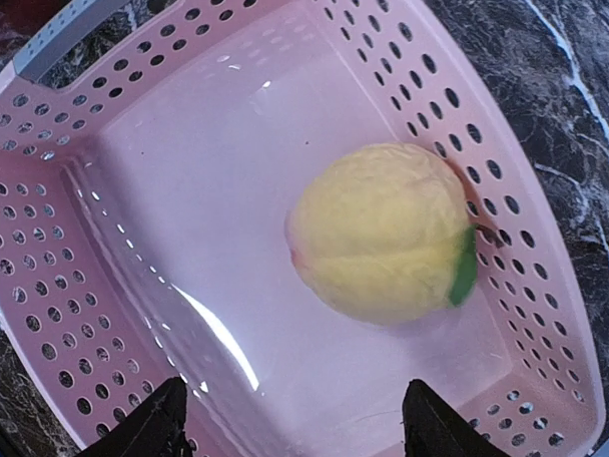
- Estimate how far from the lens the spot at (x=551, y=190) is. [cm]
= 17.9
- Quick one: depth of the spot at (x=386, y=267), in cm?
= 12.3
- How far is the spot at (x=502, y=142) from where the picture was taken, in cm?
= 9.8
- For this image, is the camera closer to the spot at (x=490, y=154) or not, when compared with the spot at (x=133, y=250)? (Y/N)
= Y
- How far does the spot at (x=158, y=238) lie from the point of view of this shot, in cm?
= 18.3
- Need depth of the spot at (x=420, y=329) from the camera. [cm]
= 18.1
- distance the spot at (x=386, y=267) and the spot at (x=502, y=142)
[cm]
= 6.0
